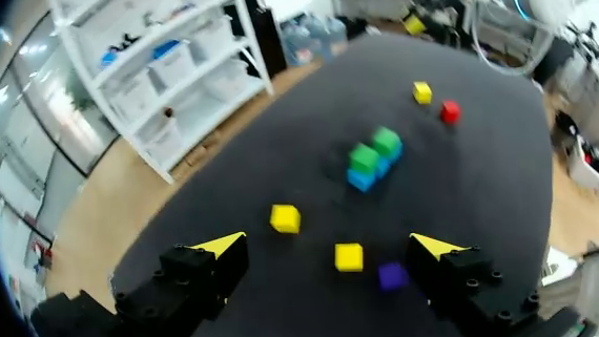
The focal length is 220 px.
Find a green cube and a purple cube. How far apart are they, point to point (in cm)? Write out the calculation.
Green cube: at (364, 156), depth ~ 31.6 cm
Purple cube: at (394, 277), depth ~ 23.2 cm
Gap across the image ~ 15.0 cm
Depth gap = 31.6 - 23.2 = 8.4 cm
Straight-line distance = sqrt(gap across the image**2 + depth gap**2) = sqrt(15.0**2 + 8.4**2) = 17.2 cm
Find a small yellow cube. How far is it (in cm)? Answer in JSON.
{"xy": [422, 90], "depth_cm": 44.3}
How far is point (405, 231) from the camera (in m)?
0.295
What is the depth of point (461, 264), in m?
0.062
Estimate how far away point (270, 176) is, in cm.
39.0
